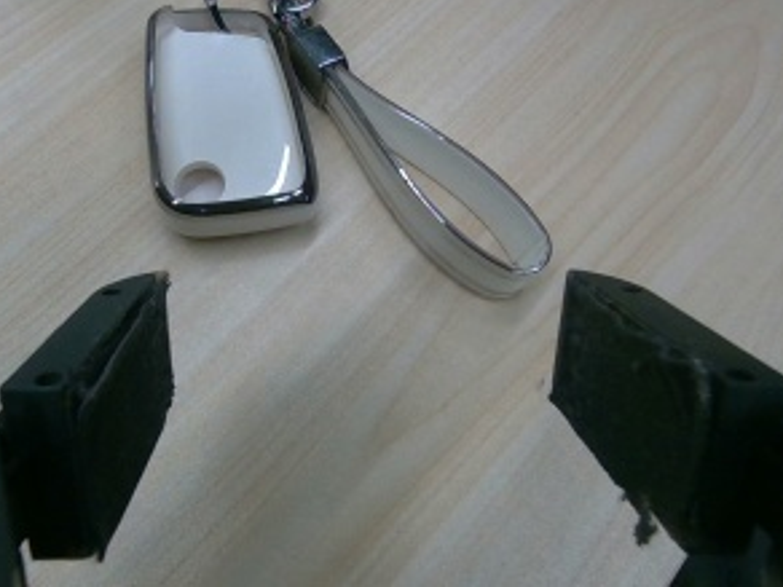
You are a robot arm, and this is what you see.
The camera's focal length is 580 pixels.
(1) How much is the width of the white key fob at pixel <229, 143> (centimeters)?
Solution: 3.9 cm.
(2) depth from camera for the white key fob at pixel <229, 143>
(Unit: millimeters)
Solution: 145 mm.
